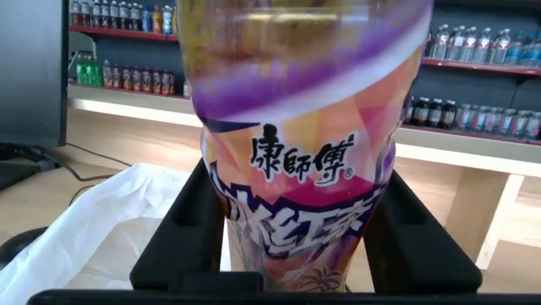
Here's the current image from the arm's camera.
The actual distance between the point at [125, 254] and the point at [510, 243] is close to 64.1 cm.
The point at [463, 17] appears at a camera distance of 160.2 cm.
Between the point at [492, 46] and the point at [133, 152], the more distant from the lens is the point at [492, 46].
Of the point at [125, 254] and the point at [458, 218], the one farther from the camera is the point at [458, 218].
From the viewpoint of this photo, the point at [510, 243] is 49.9 cm away.
The point at [20, 141] sits 47.1 cm from the camera.
A straight line from the point at [133, 152] to the point at [458, 218] would be 67.3 cm long.
